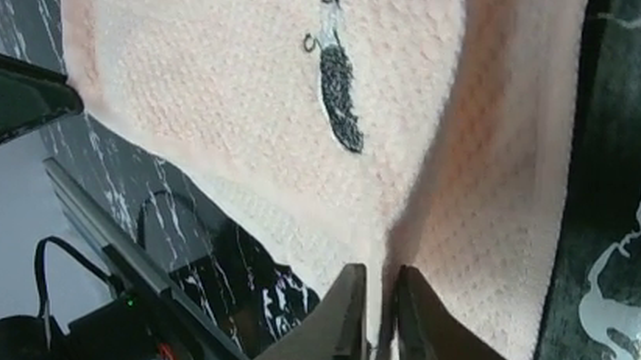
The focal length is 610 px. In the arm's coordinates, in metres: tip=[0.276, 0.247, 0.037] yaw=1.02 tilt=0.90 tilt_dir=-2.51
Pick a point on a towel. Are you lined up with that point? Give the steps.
Towel: at (325, 13)
Going straight down, the gripper lands at: (427, 253)
Offset right in the picture: about -0.038 m
Offset up in the picture: about 0.054 m
Picture right, in the arm's axes = (cos(yaw), sin(yaw)) = (cos(1.02), sin(1.02)) = (0.523, 0.852)
Picture up, in the arm's axes = (-sin(yaw), cos(yaw)) = (-0.852, 0.523)
Move = offset right * picture right + offset up * picture up = -0.038 * (0.523, 0.852) + 0.054 * (-0.852, 0.523) = (-0.066, -0.004) m
Goal = tip + move = (0.276, 0.247) + (-0.066, -0.004) = (0.210, 0.243) m
Length of the move = sqrt((-0.066)^2 + (-0.004)^2) = 0.066 m
Lined up (within 0.02 m)? 0.066 >= 0.02, so no
